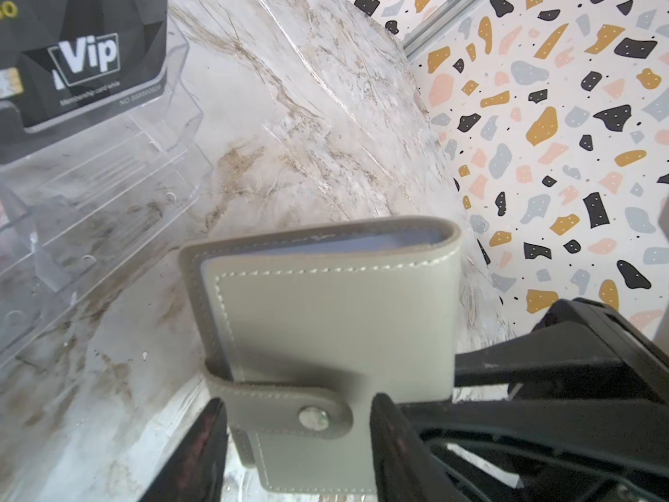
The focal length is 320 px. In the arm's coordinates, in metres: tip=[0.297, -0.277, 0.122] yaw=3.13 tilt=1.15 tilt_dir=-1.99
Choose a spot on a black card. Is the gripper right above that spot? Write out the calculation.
Black card: at (46, 39)
Spot straight below the gripper: (282, 413)
Offset right in the picture: about -0.091 m
Offset up in the picture: about 0.105 m
Picture right, in the arm's axes = (cos(yaw), sin(yaw)) = (cos(3.13), sin(3.13)) = (-1.000, 0.012)
Picture up, in the arm's axes = (-sin(yaw), cos(yaw)) = (-0.012, -1.000)
Move = offset right * picture right + offset up * picture up = -0.091 * (-1.000, 0.012) + 0.105 * (-0.012, -1.000) = (0.090, -0.106) m
Goal = tip + move = (0.297, -0.277) + (0.090, -0.106) = (0.387, -0.383) m
Distance to move = sqrt(0.090^2 + (-0.106)^2) = 0.139 m
Lined up (within 0.02 m)? 0.139 >= 0.02, so no
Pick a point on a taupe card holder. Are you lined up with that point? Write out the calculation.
Taupe card holder: at (328, 309)
Spot straight below the gripper: (282, 413)
Offset right in the picture: about -0.007 m, ignoring height (the point only appears right of the landing spot because of the viewpoint)
Offset up in the picture: about 0.023 m
Picture right, in the arm's axes = (cos(yaw), sin(yaw)) = (cos(3.13), sin(3.13)) = (-1.000, 0.012)
Picture up, in the arm's axes = (-sin(yaw), cos(yaw)) = (-0.012, -1.000)
Move = offset right * picture right + offset up * picture up = -0.007 * (-1.000, 0.012) + 0.023 * (-0.012, -1.000) = (0.007, -0.023) m
Goal = tip + move = (0.297, -0.277) + (0.007, -0.023) = (0.304, -0.300) m
Distance to move = sqrt(0.007^2 + (-0.023)^2) = 0.024 m
Lined up (within 0.02 m)? 0.024 >= 0.02, so no
